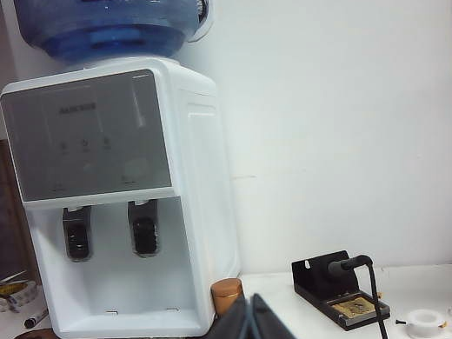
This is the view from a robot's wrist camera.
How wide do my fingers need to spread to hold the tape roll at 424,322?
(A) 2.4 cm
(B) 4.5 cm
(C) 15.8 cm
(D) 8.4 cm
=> B
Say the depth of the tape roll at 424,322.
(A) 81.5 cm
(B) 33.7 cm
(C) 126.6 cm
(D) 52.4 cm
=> D
